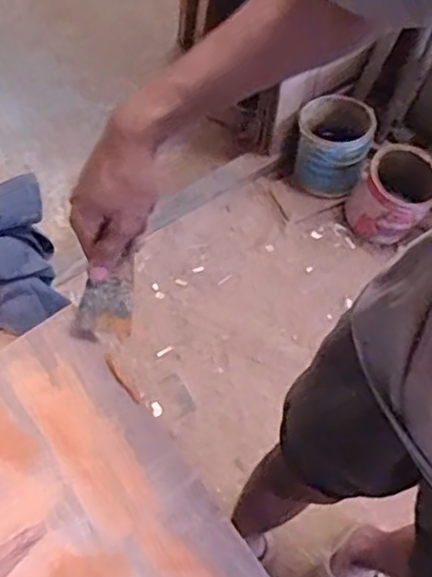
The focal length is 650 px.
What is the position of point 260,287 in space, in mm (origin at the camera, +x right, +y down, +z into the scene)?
(106, -7, 1639)

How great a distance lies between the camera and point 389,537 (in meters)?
1.257

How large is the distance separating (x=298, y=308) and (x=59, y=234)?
2.148 ft

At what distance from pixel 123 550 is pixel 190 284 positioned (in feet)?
3.768

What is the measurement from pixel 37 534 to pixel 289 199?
4.513 feet

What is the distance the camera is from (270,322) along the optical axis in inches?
62.85

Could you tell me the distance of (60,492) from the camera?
484mm

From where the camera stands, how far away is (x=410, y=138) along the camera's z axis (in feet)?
5.793

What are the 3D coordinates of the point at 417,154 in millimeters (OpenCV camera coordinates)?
(493, -336, 1637)

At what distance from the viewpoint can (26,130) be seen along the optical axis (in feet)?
6.286

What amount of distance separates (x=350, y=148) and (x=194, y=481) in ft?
4.139

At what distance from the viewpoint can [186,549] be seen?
47.1cm

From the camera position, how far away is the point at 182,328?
60.67 inches

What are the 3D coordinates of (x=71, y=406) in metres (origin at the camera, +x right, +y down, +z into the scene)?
(-0.114, 0.091, 0.513)

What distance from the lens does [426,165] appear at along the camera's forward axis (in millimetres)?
1652

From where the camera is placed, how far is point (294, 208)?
5.695 ft
